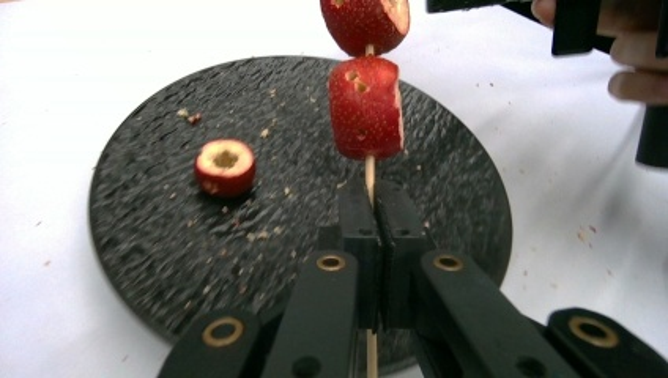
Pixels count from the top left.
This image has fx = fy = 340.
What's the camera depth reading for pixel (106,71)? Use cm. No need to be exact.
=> 24
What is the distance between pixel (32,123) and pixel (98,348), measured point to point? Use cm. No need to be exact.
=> 15
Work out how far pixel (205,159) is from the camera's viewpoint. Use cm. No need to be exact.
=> 16
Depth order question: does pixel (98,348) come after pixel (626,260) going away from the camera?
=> No.
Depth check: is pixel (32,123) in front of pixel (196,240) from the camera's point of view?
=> No.
